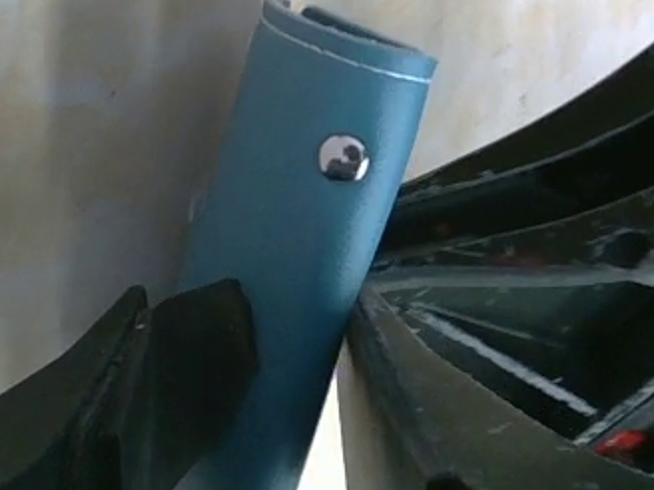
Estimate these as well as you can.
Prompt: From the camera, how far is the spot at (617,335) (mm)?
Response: 191 mm

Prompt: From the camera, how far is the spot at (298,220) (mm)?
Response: 127 mm

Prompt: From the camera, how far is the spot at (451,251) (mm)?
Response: 180 mm

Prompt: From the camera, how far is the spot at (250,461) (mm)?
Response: 138 mm

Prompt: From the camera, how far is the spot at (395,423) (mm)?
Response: 90 mm

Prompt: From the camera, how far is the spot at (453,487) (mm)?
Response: 69 mm

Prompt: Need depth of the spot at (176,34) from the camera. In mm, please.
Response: 167 mm

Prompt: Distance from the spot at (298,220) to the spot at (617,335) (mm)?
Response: 95 mm

